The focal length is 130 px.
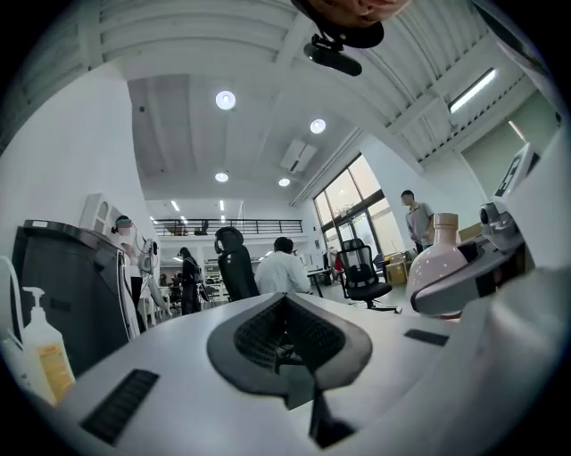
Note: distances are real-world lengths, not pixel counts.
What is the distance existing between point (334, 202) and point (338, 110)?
493.0 centimetres

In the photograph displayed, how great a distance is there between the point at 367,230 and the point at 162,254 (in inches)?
315.05

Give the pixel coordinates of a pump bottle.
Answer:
(40, 352)

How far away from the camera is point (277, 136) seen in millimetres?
4583

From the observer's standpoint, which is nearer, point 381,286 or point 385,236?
point 381,286

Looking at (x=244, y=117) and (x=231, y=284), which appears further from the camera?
(x=244, y=117)

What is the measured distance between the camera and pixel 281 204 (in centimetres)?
754.9

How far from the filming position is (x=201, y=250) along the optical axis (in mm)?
5004

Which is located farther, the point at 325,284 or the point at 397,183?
the point at 325,284

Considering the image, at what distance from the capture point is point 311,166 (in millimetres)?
5961

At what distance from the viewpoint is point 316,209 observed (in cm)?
687.6

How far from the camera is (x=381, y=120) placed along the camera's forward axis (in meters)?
1.408

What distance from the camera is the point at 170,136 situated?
3.526m

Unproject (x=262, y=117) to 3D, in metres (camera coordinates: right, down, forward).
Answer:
(-0.715, -3.806, 3.835)

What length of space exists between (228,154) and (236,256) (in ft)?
18.481

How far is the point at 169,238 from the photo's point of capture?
456.8cm

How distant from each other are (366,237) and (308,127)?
458.1 centimetres

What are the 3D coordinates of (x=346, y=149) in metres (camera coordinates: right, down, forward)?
(2.391, -2.980, 4.413)
